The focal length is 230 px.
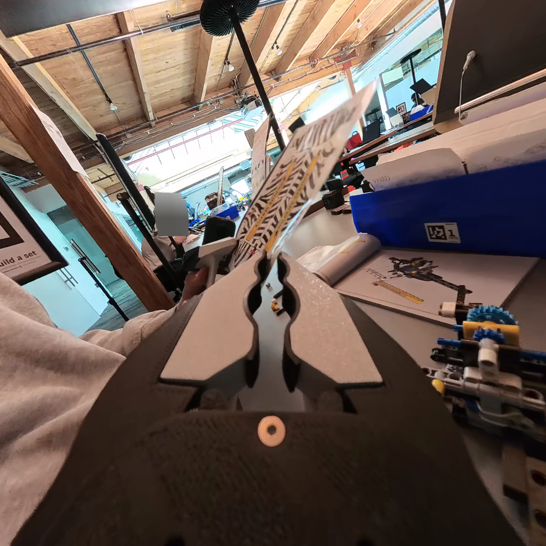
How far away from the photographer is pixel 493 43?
33.3 cm

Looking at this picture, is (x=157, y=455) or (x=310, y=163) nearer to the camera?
(x=157, y=455)

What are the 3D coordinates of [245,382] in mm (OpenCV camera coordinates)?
(-9, 35, 73)

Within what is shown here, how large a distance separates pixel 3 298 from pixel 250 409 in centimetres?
28.5

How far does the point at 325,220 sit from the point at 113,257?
165.8cm

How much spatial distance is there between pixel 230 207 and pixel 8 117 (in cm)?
145.1

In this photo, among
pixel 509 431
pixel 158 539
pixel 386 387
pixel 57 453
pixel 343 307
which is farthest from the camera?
pixel 57 453

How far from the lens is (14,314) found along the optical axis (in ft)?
0.739

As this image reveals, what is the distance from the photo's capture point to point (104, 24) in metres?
2.891

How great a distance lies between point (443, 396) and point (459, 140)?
25.6cm

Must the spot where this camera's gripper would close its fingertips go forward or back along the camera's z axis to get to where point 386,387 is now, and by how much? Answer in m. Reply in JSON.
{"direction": "back", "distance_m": 0.090}

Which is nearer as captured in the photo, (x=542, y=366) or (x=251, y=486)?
(x=251, y=486)

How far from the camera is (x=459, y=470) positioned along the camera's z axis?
0.048m

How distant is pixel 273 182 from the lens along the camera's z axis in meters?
0.196

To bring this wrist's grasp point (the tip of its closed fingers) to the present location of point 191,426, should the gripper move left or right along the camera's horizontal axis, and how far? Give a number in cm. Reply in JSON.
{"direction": "left", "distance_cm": 1.8}

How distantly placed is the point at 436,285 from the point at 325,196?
2.139 ft

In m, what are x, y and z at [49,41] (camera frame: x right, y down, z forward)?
(-2.692, -2.788, 2.757)

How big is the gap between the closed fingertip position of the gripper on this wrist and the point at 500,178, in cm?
24.0

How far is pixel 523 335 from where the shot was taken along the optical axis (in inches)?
6.96

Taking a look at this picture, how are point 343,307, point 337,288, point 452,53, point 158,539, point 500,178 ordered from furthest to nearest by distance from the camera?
point 452,53 → point 337,288 → point 500,178 → point 343,307 → point 158,539

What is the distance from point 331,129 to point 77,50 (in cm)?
418.4

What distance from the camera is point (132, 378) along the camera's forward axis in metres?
0.064

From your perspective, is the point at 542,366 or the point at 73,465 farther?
the point at 542,366

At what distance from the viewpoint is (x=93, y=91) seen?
390.2 cm

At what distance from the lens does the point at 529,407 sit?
11.4cm

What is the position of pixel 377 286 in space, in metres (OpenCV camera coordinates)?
(0.140, 0.018, 0.307)

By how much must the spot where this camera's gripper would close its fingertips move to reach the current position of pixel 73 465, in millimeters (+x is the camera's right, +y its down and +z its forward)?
(-42, 55, -105)
